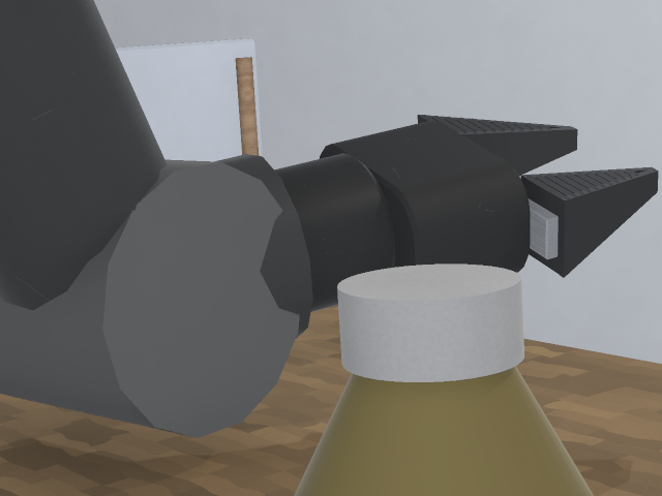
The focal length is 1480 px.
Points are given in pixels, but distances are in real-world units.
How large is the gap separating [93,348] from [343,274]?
4.78 inches

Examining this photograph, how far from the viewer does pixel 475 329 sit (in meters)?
0.23

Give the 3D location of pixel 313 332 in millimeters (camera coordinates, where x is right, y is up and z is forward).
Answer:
(-9, -45, 796)

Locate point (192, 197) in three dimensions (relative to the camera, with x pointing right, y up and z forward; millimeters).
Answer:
(-51, 19, 547)

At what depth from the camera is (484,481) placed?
0.23 m

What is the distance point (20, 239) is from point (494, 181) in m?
0.20

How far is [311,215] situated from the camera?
59.6cm

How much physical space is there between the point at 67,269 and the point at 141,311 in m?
0.03

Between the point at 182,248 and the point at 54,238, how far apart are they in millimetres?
52

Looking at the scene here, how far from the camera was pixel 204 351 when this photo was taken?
1.826 feet

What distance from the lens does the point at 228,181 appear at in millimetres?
560

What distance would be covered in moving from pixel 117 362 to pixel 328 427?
0.29 metres

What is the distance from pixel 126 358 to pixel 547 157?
263 millimetres

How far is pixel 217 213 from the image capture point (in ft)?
1.83

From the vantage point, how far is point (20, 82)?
1.527ft

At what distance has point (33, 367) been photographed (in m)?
0.56

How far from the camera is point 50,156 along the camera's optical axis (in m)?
0.49

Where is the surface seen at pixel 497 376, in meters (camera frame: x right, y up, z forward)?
(0.026, -0.020, 0.236)
